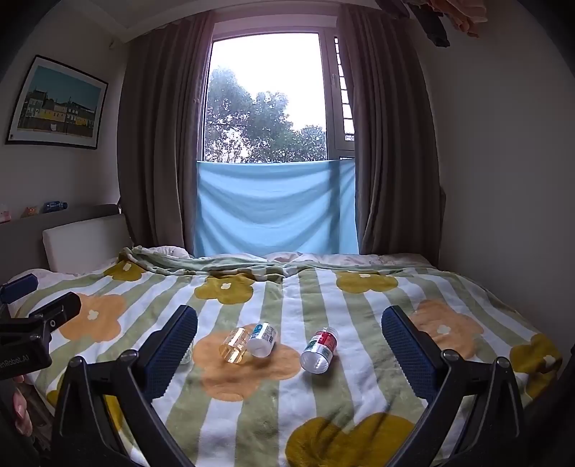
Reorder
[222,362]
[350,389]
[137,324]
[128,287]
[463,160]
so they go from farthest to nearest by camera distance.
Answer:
1. [463,160]
2. [128,287]
3. [137,324]
4. [222,362]
5. [350,389]

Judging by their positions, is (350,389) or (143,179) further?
(143,179)

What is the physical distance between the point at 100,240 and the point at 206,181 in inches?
30.63

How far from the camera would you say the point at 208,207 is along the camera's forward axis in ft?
4.50

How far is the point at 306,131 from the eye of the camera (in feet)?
4.33

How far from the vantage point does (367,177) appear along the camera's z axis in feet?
3.87

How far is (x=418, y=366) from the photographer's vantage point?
69mm

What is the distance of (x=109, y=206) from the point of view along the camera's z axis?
3.494 ft

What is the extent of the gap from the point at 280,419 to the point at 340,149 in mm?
1420

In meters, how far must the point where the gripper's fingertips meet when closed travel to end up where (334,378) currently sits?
0.38

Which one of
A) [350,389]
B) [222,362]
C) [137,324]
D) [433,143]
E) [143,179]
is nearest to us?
[350,389]

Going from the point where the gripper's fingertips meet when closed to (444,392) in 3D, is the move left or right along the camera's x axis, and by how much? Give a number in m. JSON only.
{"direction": "right", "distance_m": 0.051}

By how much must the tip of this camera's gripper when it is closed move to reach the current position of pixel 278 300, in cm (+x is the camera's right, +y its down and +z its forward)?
(-3.4, 15.7, 63.1)

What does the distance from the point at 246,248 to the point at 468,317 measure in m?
1.26

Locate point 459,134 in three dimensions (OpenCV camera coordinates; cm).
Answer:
(94.7, -61.4, 82.1)

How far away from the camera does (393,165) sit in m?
1.12

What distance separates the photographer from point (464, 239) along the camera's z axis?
92.5 cm

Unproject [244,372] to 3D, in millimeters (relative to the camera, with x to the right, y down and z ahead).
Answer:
(-96, 283, 428)

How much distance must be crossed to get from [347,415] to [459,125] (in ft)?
4.51

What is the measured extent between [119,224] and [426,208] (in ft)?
6.34

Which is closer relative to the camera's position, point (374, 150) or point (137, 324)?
point (137, 324)

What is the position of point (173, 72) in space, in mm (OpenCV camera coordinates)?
(-735, -1116, 951)

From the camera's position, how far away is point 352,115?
1141 millimetres

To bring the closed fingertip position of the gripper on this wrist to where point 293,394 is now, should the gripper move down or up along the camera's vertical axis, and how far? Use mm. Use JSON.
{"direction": "down", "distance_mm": 254}

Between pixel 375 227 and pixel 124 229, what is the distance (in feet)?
5.11

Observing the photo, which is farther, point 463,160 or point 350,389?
point 463,160

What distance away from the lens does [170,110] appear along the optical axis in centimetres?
101.5
